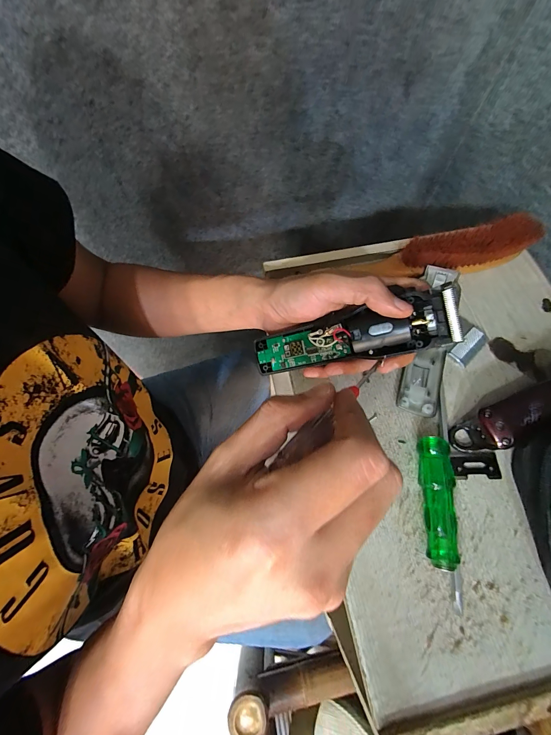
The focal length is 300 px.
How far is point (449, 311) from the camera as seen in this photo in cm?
22.0

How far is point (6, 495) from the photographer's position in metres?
0.181

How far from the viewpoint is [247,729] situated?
49.6cm

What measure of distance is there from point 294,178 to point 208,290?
307 mm

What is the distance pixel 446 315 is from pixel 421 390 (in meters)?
0.083

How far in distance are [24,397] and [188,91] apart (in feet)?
1.260

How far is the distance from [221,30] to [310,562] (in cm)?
47.3

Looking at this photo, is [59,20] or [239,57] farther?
[239,57]

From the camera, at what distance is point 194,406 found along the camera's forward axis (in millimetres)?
584

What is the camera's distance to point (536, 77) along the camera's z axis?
0.329 meters

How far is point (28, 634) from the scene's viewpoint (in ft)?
0.634

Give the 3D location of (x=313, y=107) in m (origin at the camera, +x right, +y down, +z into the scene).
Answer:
(0.051, -0.348, 0.400)

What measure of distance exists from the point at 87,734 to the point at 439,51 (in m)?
0.758

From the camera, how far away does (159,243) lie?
1.763ft

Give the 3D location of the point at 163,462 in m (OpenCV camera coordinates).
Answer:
(-0.139, 0.118, 0.369)

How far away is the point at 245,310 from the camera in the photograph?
0.956 ft

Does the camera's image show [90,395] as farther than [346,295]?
Yes

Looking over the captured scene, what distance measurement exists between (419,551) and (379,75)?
546 millimetres

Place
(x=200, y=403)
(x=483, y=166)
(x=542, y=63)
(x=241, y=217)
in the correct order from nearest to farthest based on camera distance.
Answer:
(x=542, y=63)
(x=483, y=166)
(x=241, y=217)
(x=200, y=403)

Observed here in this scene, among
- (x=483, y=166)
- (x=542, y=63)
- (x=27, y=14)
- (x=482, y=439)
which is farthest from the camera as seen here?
(x=483, y=166)

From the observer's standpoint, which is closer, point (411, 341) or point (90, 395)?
point (411, 341)

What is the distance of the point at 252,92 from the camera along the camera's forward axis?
370mm

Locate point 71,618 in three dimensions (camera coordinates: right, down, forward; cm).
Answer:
(-17.1, 20.9, 25.0)
